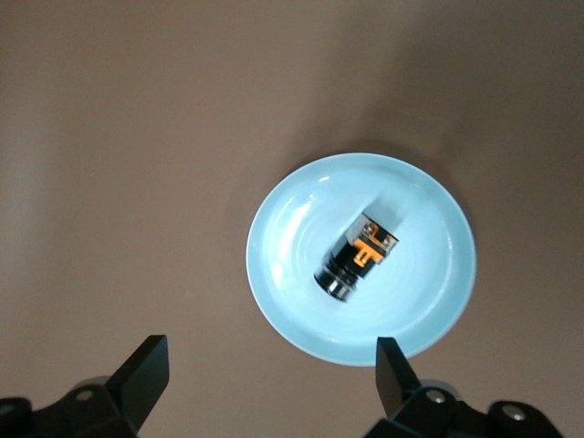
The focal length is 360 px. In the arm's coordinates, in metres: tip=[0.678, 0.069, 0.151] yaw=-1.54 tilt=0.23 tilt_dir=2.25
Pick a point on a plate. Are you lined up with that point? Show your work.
Plate: at (293, 275)
Spot straight below the gripper: (314, 256)
Offset right in the picture ≈ -0.019 m
Offset up in the picture ≈ -0.017 m
Picture right, in the arm's axes = (cos(yaw), sin(yaw)) = (cos(-1.54), sin(-1.54)) = (0.031, -1.000)
Picture up, in the arm's axes = (-sin(yaw), cos(yaw)) = (1.000, 0.031)
Move = offset right · picture right + offset up · picture up = -0.019 · (0.031, -1.000) + (-0.017) · (1.000, 0.031) = (-0.018, 0.018) m
Goal = tip + move = (0.678, 0.069) + (-0.018, 0.018) = (0.660, 0.087) m
Length of the move = √((-0.018)² + 0.018²) = 0.025 m
Lined up (within 0.02 m)? 0.025 ≥ 0.02, so no
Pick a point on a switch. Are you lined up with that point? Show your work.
Switch: at (358, 259)
Spot straight below the gripper: (314, 256)
Offset right in the picture ≈ 0.037 m
Offset up in the picture ≈ 0.012 m
Picture right, in the arm's axes = (cos(yaw), sin(yaw)) = (cos(-1.54), sin(-1.54)) = (0.031, -1.000)
Picture up, in the arm's axes = (-sin(yaw), cos(yaw)) = (1.000, 0.031)
Move = offset right · picture right + offset up · picture up = 0.037 · (0.031, -1.000) + 0.012 · (1.000, 0.031) = (0.013, -0.037) m
Goal = tip + move = (0.678, 0.069) + (0.013, -0.037) = (0.691, 0.032) m
Length of the move = √(0.013² + (-0.037)²) = 0.039 m
Lined up (within 0.02 m)? 0.039 ≥ 0.02, so no
